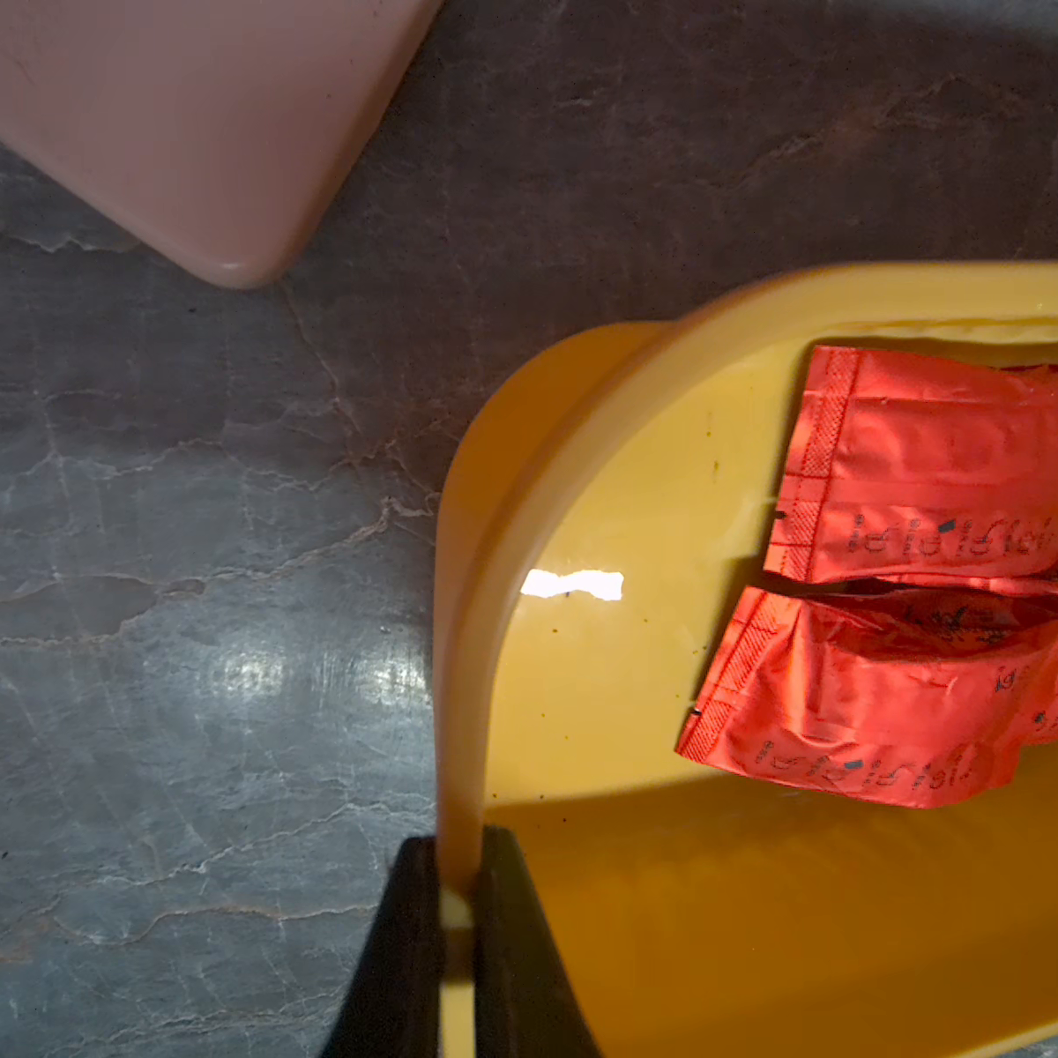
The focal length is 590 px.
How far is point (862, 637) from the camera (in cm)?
14.8
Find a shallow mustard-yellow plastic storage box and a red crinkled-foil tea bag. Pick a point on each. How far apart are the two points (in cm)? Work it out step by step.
Shallow mustard-yellow plastic storage box: at (766, 920), depth ~ 15.9 cm
Red crinkled-foil tea bag: at (942, 457), depth ~ 13.7 cm
Gap across the image ~ 11.8 cm
Depth gap = 15.9 - 13.7 = 2.2 cm
Distance = sqrt(gap across the image**2 + depth gap**2) = sqrt(11.8**2 + 2.2**2) = 12.0 cm
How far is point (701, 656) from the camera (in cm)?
15.9
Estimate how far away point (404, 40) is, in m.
0.114
